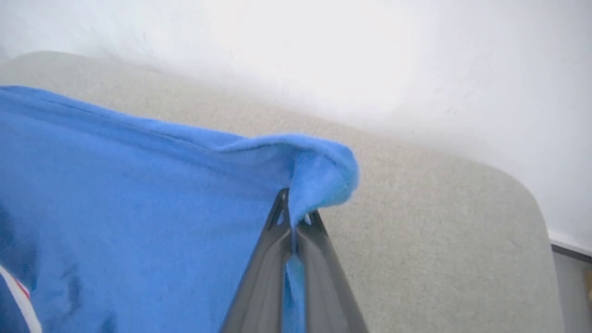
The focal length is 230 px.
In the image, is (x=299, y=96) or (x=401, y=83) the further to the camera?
(x=299, y=96)

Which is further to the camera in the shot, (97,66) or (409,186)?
(97,66)

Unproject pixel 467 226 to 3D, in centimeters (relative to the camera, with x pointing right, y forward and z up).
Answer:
(21.4, 27.7, -7.4)

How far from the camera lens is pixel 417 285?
235 millimetres

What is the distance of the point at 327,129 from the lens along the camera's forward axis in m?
0.358

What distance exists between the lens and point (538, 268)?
25.5 centimetres

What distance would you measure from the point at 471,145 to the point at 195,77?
25.28 inches

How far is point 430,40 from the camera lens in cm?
32.6

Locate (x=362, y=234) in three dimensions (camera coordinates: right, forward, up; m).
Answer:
(0.078, 0.261, -0.078)

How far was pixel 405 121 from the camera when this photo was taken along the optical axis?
460 millimetres

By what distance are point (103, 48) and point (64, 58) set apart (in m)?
0.173

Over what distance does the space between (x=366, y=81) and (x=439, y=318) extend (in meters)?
0.365

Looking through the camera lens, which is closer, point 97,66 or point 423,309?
point 423,309

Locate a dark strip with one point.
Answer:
(573, 253)

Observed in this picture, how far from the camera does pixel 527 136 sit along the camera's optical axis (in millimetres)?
391

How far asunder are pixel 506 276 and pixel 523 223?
0.090 meters

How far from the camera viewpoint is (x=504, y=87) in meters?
0.342

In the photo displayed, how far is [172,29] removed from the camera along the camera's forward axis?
47.3cm
